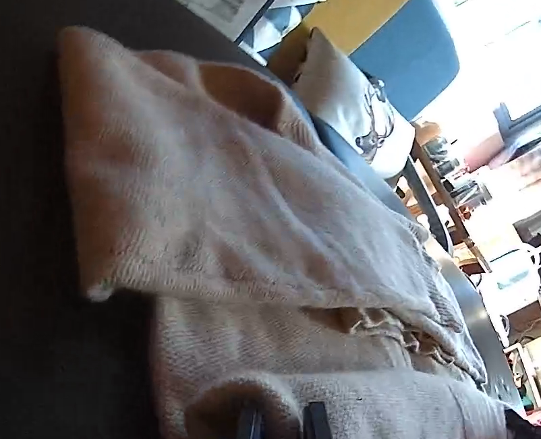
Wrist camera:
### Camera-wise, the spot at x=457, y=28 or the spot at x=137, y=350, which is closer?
the spot at x=137, y=350

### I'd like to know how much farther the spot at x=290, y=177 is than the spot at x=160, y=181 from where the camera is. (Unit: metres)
0.088 m

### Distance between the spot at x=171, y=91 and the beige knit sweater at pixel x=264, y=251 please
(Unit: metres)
0.105 m

